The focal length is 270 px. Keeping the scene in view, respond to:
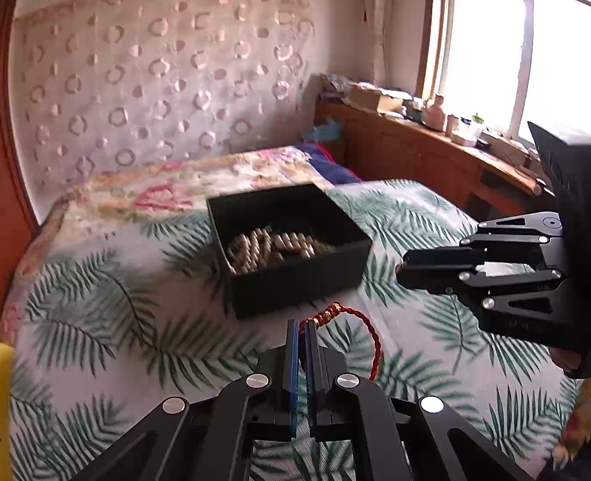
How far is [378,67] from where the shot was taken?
5.891 ft

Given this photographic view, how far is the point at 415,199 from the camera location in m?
0.45

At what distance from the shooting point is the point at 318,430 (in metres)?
0.06

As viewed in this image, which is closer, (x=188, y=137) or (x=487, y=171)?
(x=487, y=171)

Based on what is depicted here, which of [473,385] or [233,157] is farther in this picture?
[233,157]

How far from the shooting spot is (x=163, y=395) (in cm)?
15.9

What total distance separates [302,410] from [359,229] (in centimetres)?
16.5

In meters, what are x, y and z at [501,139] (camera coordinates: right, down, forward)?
(1.243, -0.651, 1.195)

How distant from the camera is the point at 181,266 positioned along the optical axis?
0.903ft

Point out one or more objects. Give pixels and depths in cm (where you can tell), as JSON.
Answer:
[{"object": "red cord bracelet", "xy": [367, 327]}, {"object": "black open box", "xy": [302, 278], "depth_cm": 22.2}, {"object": "wooden shelf", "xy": [424, 139], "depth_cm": 135.2}, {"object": "pale bead string", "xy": [276, 246]}, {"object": "floral quilt", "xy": [223, 178], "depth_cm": 118.0}]

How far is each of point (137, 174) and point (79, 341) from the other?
1.25 metres

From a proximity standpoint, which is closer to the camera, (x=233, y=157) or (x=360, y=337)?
(x=360, y=337)

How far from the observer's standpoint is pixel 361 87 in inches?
65.42

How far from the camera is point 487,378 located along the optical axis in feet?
0.57

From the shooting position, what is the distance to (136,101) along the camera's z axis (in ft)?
4.91

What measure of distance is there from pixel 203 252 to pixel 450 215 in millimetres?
399

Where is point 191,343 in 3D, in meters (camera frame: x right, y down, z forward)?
(-0.088, 0.085, 0.201)

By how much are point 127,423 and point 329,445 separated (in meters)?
0.15
